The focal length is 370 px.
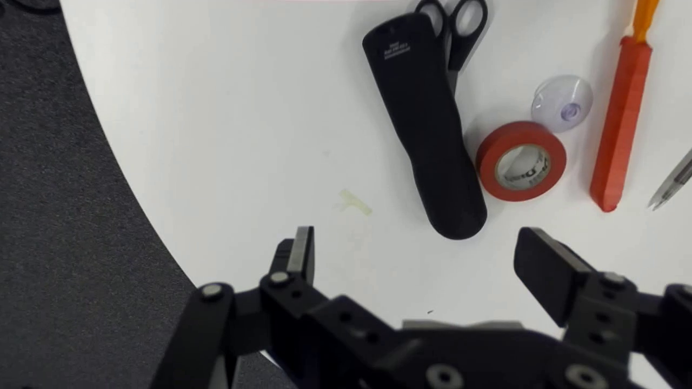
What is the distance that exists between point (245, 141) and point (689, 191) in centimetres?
38.5

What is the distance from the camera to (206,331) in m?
0.090

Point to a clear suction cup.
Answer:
(561, 103)

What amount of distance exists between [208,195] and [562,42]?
1.059 ft

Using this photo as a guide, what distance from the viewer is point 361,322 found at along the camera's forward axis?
0.088 metres

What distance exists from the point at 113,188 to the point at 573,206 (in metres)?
1.362

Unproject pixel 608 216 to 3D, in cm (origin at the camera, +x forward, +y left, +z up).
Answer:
(33.5, -24.2, -2.1)

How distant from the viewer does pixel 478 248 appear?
364 millimetres

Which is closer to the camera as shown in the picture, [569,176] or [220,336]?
[220,336]

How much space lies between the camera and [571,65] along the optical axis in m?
0.275

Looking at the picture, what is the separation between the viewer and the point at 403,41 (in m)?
0.249

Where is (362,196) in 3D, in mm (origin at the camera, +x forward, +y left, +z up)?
(346, -21, -3)

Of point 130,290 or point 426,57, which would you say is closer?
point 426,57

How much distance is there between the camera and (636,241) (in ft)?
1.133

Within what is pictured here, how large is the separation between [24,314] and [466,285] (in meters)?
2.068

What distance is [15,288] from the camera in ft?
5.200

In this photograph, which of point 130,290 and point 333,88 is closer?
point 333,88

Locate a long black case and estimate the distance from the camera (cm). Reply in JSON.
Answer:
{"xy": [427, 124], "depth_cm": 27.9}

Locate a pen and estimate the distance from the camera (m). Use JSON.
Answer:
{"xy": [673, 181], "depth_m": 0.313}

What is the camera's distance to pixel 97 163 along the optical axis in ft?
4.017
